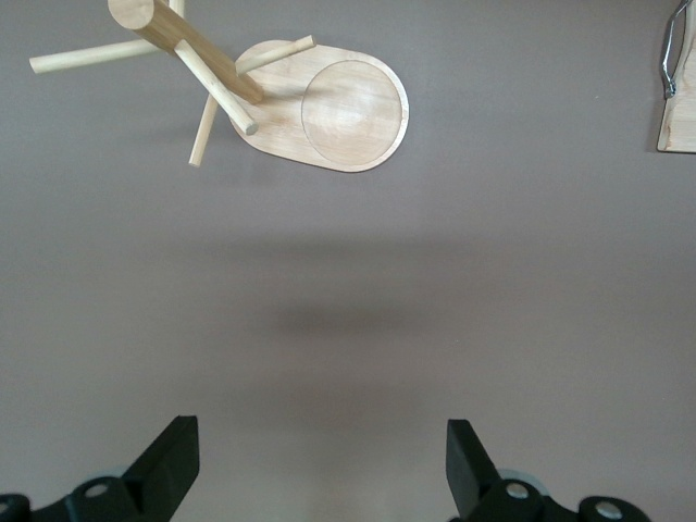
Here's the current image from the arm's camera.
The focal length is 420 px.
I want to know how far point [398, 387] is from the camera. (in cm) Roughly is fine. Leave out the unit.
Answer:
59
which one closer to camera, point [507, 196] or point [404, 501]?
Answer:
point [507, 196]
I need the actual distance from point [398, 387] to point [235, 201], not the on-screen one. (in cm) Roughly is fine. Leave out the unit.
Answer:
33
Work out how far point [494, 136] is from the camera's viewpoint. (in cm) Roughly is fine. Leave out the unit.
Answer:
51
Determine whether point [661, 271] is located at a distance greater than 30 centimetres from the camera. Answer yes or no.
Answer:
Yes
